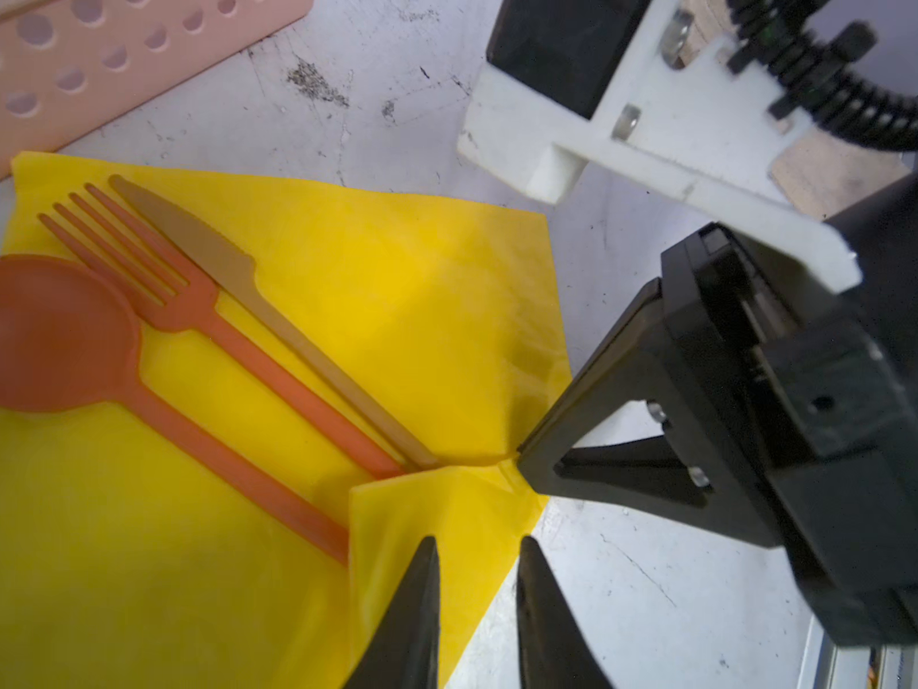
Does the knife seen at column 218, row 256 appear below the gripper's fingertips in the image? No.
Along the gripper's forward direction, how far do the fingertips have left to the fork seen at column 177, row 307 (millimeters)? 61
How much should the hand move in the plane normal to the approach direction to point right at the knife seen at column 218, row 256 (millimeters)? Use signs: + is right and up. (-93, 50)
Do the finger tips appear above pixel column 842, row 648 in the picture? Yes.
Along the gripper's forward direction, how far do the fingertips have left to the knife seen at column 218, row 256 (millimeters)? 77
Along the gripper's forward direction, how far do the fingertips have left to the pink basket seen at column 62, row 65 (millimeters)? 81
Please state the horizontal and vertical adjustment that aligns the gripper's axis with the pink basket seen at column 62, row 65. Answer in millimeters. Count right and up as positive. (-127, 105)
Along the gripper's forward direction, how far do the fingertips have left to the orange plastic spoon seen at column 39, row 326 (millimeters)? 38
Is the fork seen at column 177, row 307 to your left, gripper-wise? Yes.
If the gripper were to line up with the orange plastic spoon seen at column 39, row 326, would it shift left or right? left
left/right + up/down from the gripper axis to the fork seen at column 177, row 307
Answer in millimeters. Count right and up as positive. (-101, 38)
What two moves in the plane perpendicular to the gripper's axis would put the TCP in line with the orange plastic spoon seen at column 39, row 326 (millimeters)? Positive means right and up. (-123, 42)
